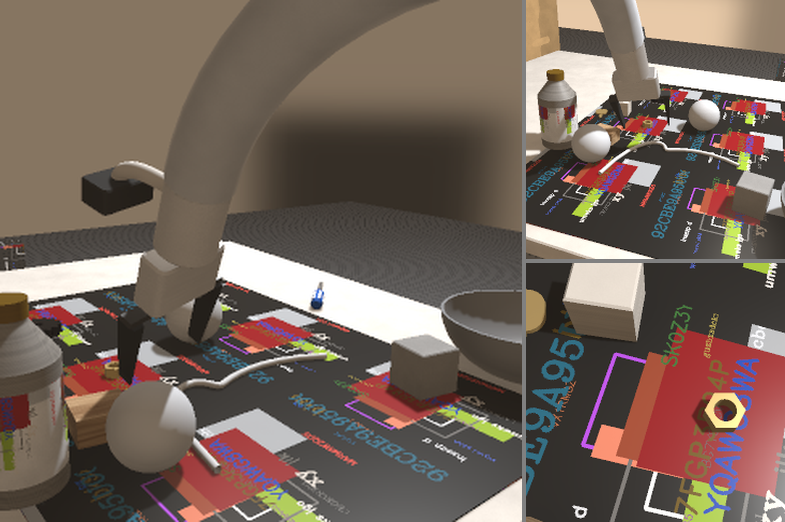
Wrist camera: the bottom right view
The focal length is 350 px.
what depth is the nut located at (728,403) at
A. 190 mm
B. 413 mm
A

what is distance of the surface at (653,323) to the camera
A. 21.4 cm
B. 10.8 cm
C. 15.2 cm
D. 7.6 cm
A

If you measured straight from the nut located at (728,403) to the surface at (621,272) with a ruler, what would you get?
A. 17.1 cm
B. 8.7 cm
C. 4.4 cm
B

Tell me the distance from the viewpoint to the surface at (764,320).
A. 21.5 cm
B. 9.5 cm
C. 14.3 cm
A

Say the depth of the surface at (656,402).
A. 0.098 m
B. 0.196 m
B

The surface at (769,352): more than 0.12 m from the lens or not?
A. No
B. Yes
B

